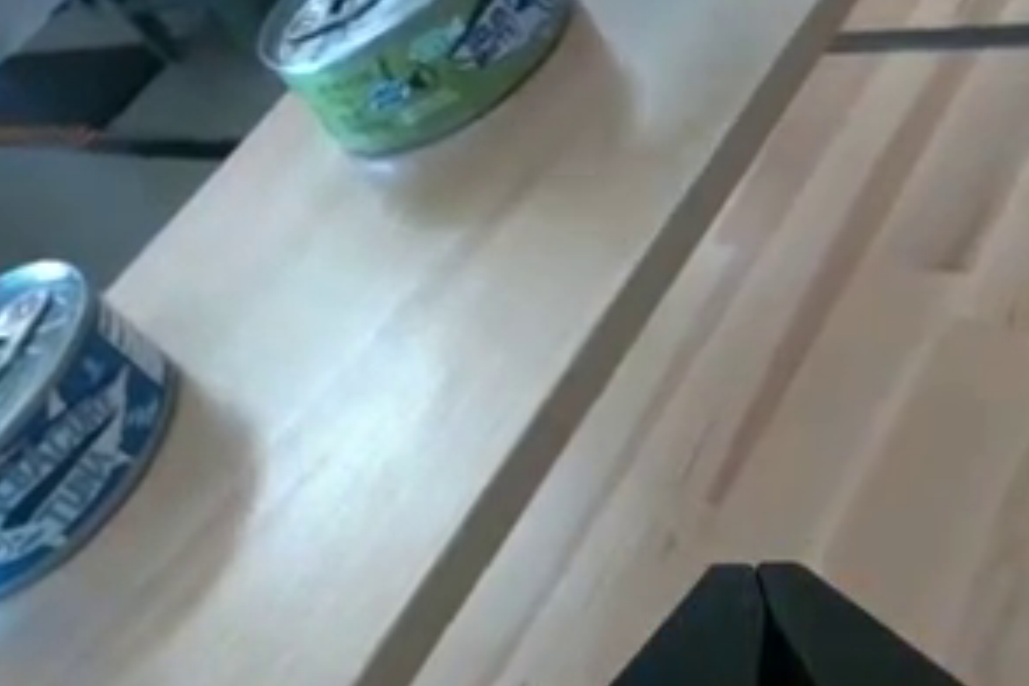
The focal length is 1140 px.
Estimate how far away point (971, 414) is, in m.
0.357
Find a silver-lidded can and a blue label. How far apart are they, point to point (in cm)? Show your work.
Silver-lidded can: at (418, 26), depth ≈ 29.0 cm
Blue label: at (5, 523), depth ≈ 25.2 cm
Difference in the image plane ≈ 15.0 cm
Depth difference = 29.0 − 25.2 = 3.8 cm
Distance = √(difference in the image plane² + depth difference²) = √(15.0² + 3.8²) = 15.5 cm
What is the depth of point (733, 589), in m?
0.099
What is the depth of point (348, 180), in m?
0.320
